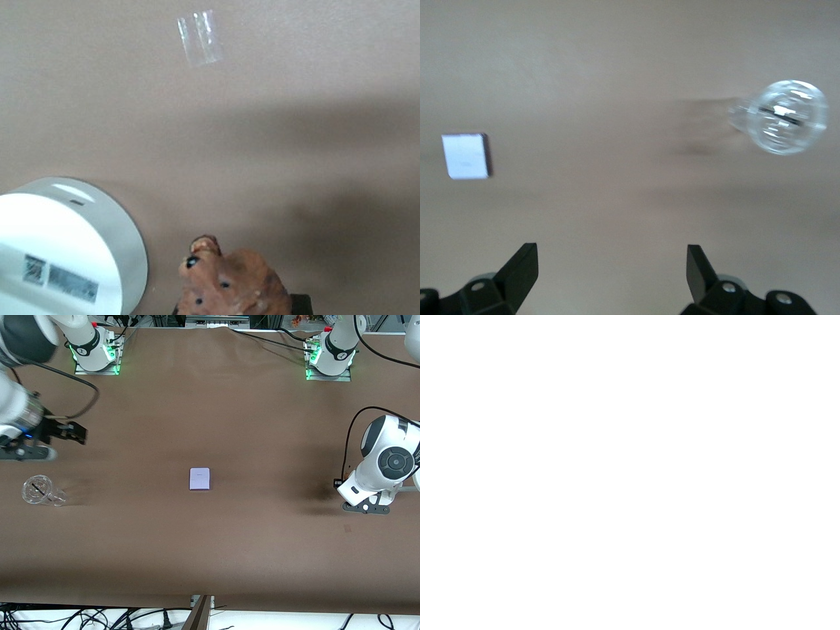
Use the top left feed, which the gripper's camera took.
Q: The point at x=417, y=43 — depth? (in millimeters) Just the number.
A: 223
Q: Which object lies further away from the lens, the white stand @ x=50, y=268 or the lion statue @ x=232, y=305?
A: white stand
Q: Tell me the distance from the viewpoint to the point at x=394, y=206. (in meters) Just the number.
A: 0.246
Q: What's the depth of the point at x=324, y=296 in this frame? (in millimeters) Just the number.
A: 272
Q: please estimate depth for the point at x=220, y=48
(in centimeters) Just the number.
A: 25.4
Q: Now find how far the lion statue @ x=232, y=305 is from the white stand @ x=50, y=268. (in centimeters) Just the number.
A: 19.1
